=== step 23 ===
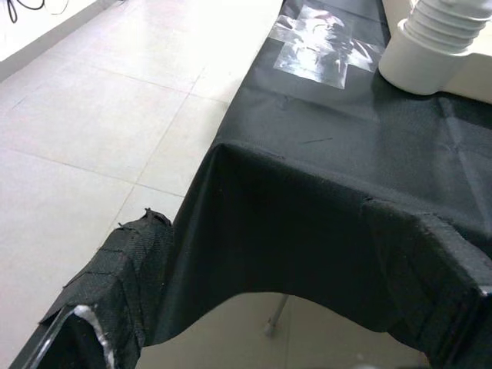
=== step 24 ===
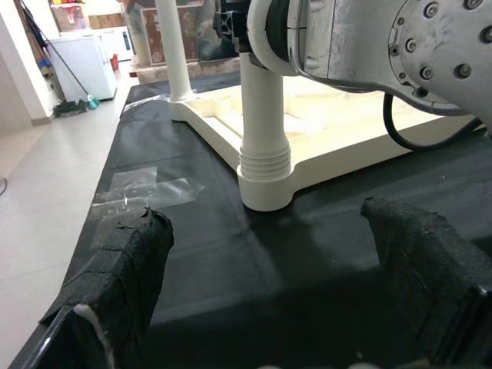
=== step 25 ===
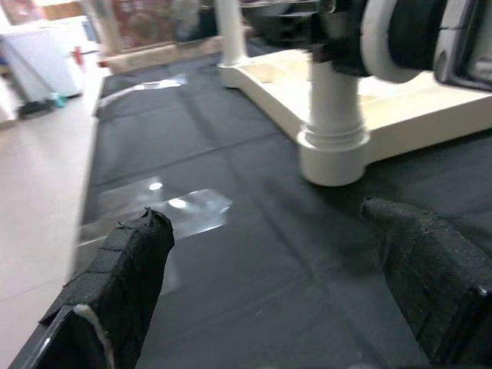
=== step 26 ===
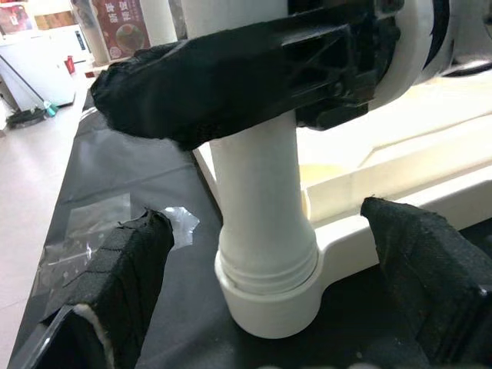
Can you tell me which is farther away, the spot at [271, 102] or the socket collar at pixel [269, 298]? the socket collar at pixel [269, 298]
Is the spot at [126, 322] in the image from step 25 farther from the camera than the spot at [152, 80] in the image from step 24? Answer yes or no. no
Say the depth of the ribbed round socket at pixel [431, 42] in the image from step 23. 26.3 cm
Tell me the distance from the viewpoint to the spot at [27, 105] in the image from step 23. 111.7 cm
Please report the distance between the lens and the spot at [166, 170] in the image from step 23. 106.6 cm
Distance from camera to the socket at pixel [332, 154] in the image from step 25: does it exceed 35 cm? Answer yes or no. no
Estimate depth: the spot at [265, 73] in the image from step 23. 28.8 cm
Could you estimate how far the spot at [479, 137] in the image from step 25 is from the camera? 29.8 cm
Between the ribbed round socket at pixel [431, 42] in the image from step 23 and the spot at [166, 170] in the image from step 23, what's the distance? 91.5 cm
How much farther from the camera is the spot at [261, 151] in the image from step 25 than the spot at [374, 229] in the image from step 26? 24.6 cm
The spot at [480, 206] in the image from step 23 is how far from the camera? 22.8 cm
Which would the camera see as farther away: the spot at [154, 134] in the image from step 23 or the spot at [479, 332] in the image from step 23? the spot at [154, 134] in the image from step 23
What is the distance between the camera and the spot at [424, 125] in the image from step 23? 28.5 cm
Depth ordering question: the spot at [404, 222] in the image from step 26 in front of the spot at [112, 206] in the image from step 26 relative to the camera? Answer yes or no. yes
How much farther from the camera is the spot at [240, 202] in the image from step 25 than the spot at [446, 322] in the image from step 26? 20.8 cm
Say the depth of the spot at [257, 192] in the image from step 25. 28.0 cm
